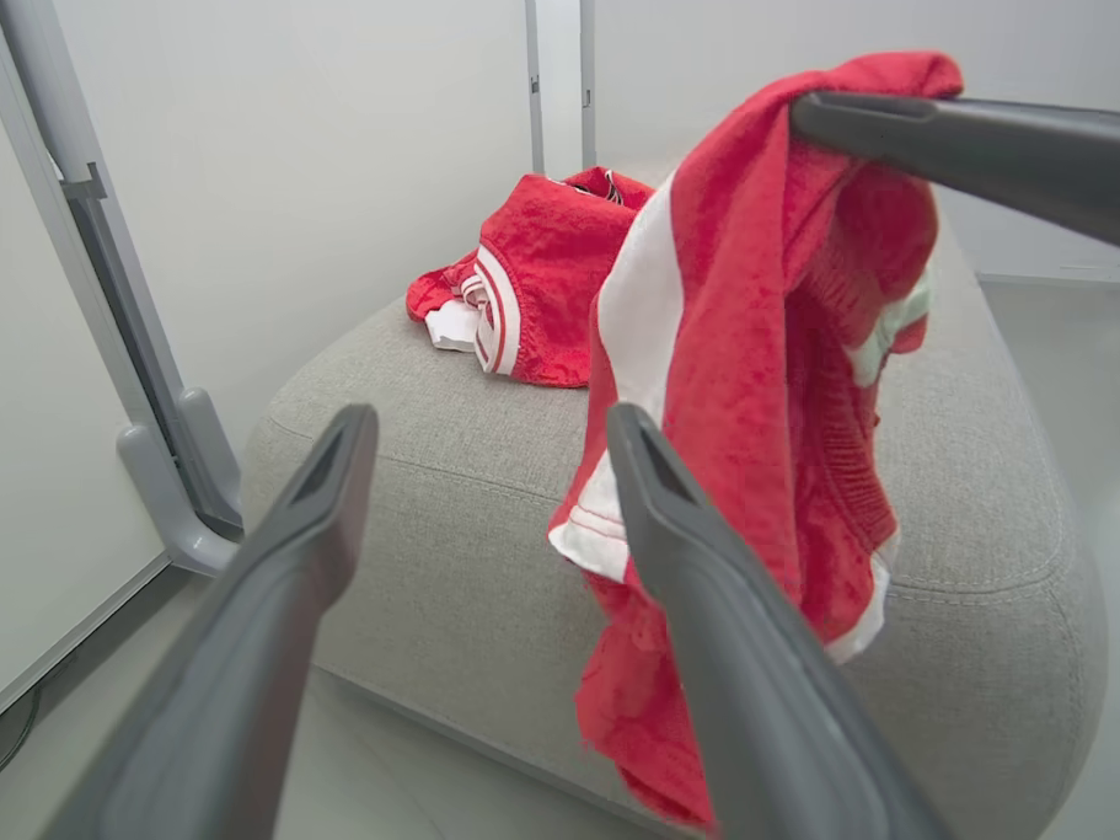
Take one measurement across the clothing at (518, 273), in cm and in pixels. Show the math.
Physical size ~ 13.2 cm
Edge pixels: (486, 370), (550, 179)
Size in pixels = sqrt((550 - 486)**2 + (370 - 179)**2) = 201 px
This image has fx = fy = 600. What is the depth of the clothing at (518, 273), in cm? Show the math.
Depth = focal length * physical size / size in pixels = 600 * 13.2 / 201 = 39.4 cm
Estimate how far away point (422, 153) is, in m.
1.033
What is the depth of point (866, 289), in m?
0.156
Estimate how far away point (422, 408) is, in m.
0.409
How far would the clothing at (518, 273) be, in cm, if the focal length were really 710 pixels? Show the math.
Depth = focal length * physical size / size in pixels = 710 * 13.2 / 201 = 46.6 cm
